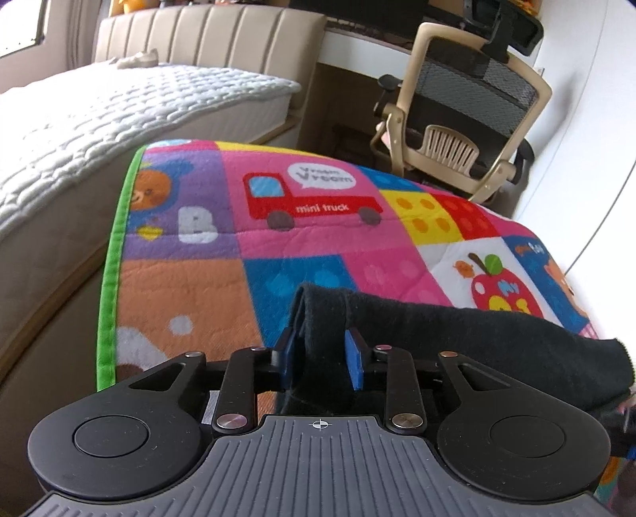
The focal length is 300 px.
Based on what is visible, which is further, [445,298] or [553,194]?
[553,194]

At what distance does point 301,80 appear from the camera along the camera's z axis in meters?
1.07

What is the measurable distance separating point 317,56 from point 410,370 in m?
1.30

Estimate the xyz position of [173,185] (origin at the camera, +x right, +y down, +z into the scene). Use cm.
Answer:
(-14.8, -7.9, 27.7)

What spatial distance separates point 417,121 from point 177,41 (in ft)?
3.86

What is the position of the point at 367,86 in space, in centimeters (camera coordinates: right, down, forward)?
(27.4, -94.0, 140.1)

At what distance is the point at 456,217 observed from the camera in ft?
1.27

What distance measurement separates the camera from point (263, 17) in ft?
3.01

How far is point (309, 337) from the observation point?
14.2 centimetres

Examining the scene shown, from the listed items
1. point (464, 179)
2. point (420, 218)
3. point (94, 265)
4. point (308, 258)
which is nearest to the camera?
point (308, 258)

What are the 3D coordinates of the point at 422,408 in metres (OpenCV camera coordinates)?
(0.026, 0.036, 0.064)

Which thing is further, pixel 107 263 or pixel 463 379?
pixel 107 263

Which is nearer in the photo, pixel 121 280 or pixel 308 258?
pixel 121 280

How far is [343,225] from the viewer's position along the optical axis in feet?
1.02

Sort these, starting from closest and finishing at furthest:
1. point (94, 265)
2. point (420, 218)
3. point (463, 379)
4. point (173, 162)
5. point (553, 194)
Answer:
point (463, 379) < point (173, 162) < point (420, 218) < point (94, 265) < point (553, 194)

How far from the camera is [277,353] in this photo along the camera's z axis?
0.10m

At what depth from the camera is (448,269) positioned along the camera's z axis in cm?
31.7

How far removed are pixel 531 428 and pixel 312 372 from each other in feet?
0.33

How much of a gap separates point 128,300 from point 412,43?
153.5 cm

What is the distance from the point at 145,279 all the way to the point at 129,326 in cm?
4.2

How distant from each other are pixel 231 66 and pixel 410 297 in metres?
1.28

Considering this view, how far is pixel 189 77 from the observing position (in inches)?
33.49

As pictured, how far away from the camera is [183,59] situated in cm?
107.8
